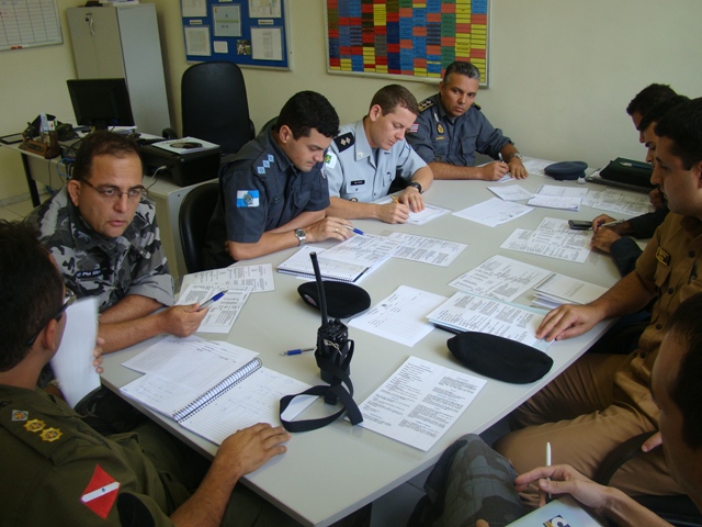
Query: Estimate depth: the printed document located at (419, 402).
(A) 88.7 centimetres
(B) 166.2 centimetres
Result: (B) 166.2 centimetres
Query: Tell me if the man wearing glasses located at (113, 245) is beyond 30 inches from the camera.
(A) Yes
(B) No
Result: (A) Yes
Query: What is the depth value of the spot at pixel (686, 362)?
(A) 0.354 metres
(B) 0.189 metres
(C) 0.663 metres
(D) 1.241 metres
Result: (D) 1.241 metres
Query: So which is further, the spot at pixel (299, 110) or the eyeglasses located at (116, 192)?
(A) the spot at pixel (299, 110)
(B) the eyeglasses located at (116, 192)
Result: (A) the spot at pixel (299, 110)
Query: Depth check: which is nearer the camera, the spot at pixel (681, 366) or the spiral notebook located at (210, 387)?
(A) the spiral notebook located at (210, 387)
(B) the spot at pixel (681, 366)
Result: (B) the spot at pixel (681, 366)
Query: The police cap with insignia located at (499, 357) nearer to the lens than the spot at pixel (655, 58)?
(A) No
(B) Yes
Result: (B) Yes
